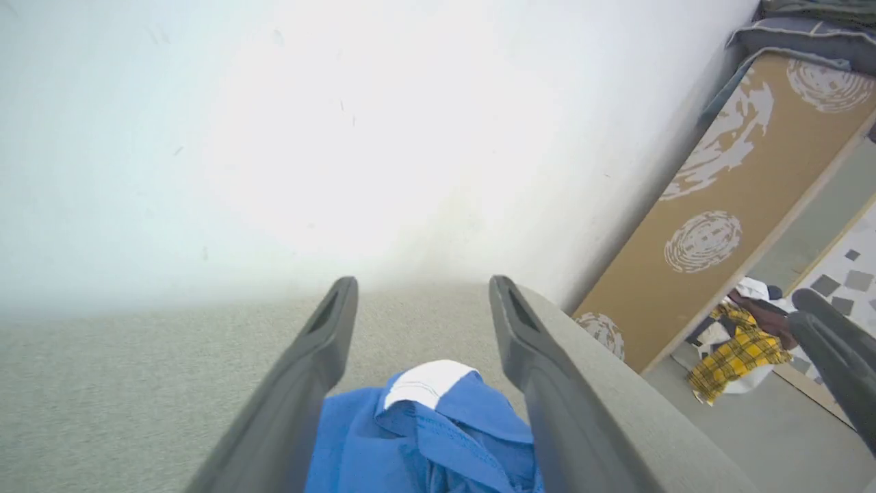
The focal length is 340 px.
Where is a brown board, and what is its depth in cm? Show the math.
Pixel: (718, 206)
Endpoints: (683, 164), (773, 241)
Size in the image = √((773 - 683)² + (241 - 164)²) = 118 px
Real size ≈ 26.9 cm
Depth = focal length · real size / size in the image = 340 · 26.9 / 118 = 77.5 cm
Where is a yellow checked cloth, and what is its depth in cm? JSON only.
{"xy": [739, 349], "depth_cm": 114.1}
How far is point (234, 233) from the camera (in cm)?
41.5
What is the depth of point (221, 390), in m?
0.266
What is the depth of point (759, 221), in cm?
76.7
